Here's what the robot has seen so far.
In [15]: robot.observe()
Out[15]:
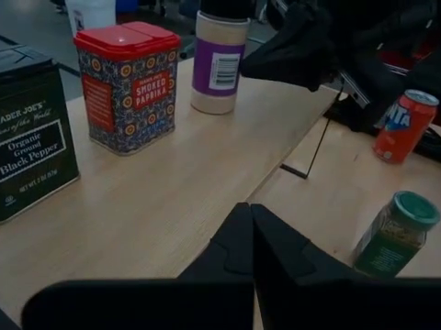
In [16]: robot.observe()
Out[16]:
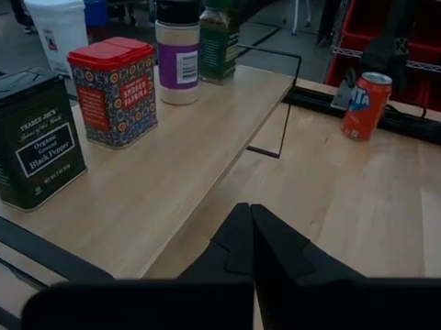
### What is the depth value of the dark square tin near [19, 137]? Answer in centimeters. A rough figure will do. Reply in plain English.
About 18 cm from the camera.

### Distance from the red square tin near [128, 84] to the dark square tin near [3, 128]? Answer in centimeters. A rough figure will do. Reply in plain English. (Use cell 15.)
The distance is about 8 cm.

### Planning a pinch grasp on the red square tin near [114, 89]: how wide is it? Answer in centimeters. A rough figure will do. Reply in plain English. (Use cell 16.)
Just about 7 cm.

